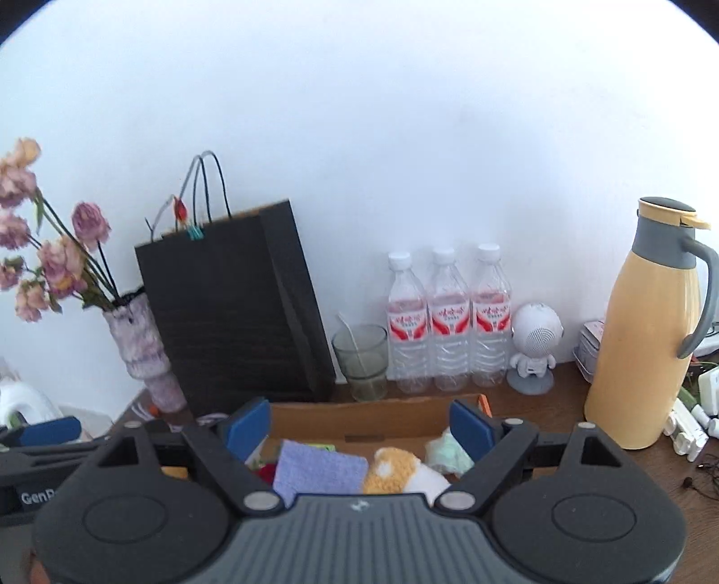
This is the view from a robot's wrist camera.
The direct distance between the lilac cloth @ (317, 470) and the yellow-white plush toy @ (402, 470) works out to 0.09 m.
The black paper bag @ (234, 306) and the yellow jug @ (647, 333) are 0.52 m apart.
Between the black paper bag @ (234, 306) and the yellow-white plush toy @ (402, 470), the object deeper in the scene is the black paper bag.
